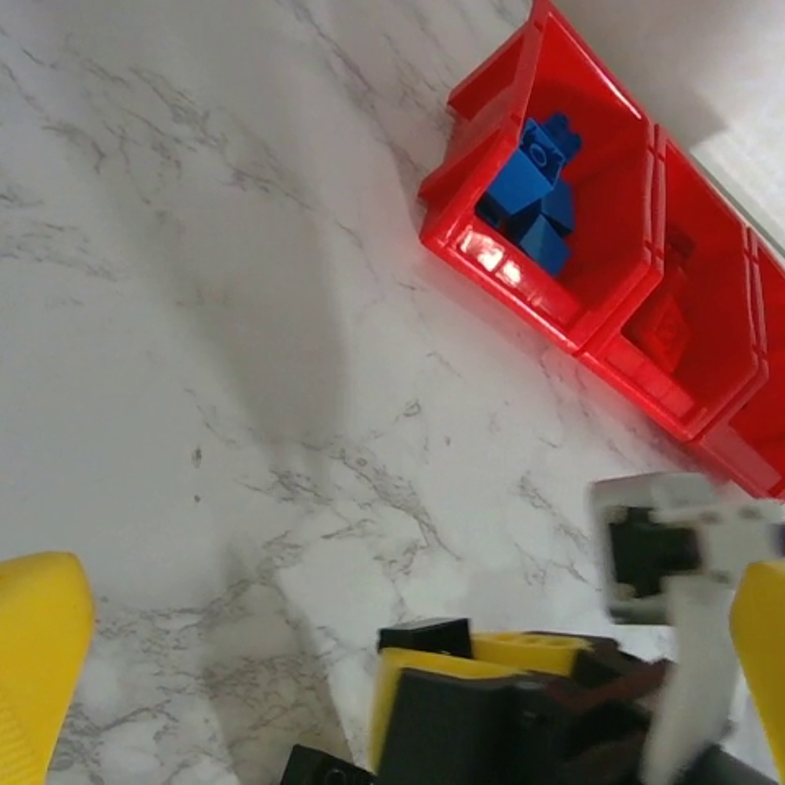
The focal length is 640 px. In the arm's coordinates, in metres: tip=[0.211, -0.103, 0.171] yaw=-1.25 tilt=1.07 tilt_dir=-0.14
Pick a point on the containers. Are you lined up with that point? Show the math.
Containers: at (602, 319)
Spot straight below the gripper: (101, 618)
Error right in the image: about 0.233 m
Error up in the image: about 0.172 m
Image right, in the arm's axes = (cos(yaw), sin(yaw)) = (cos(-1.25), sin(-1.25)) = (0.315, -0.949)
Image up, in the arm's axes = (-sin(yaw), cos(yaw)) = (0.949, 0.315)
Move = error right * image right + error up * image up = 0.233 * (0.315, -0.949) + 0.172 * (0.949, 0.315) = (0.237, -0.167) m
New position = tip + move = (0.211, -0.103) + (0.237, -0.167) = (0.448, -0.270) m
Length of the move = sqrt(0.237^2 + (-0.167)^2) = 0.290 m
Lined up (within 0.02 m)? 0.290 >= 0.02, so no
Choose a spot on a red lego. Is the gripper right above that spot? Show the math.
Red lego: at (668, 327)
Spot straight below the gripper: (101, 618)
Error right in the image: about 0.307 m
Error up in the image: about 0.191 m
Image right, in the arm's axes = (cos(yaw), sin(yaw)) = (cos(-1.25), sin(-1.25)) = (0.315, -0.949)
Image up, in the arm's axes = (-sin(yaw), cos(yaw)) = (0.949, 0.315)
Move = error right * image right + error up * image up = 0.307 * (0.315, -0.949) + 0.191 * (0.949, 0.315) = (0.278, -0.231) m
New position = tip + move = (0.211, -0.103) + (0.278, -0.231) = (0.489, -0.334) m
Length of the move = sqrt(0.278^2 + (-0.231)^2) = 0.361 m
Lined up (within 0.02 m)? 0.361 >= 0.02, so no
